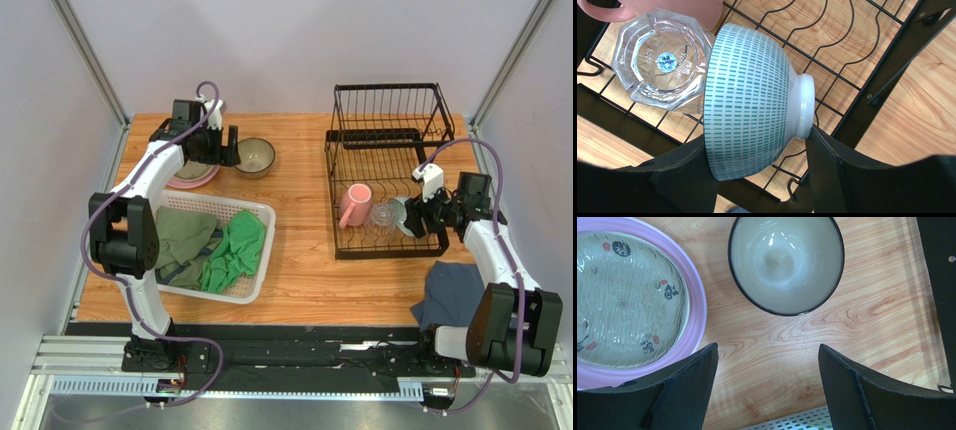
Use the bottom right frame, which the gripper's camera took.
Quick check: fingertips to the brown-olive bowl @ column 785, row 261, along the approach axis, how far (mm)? 151 millimeters
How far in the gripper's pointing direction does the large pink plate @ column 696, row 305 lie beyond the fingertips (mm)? 84 millimeters
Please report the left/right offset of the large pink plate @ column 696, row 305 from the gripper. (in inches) 3.4 inches left
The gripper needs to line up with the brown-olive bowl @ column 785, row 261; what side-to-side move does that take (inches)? 0.9 inches right
